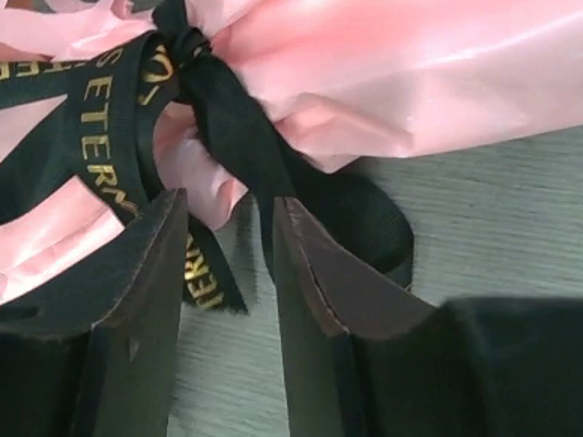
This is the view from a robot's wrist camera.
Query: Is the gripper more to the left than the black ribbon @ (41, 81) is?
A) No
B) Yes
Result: A
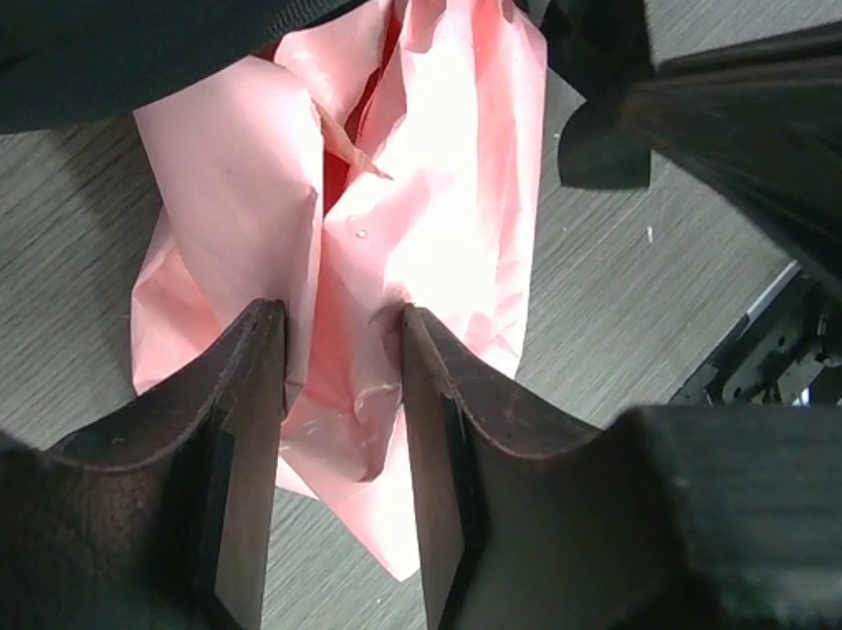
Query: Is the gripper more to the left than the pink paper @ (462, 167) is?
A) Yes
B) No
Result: A
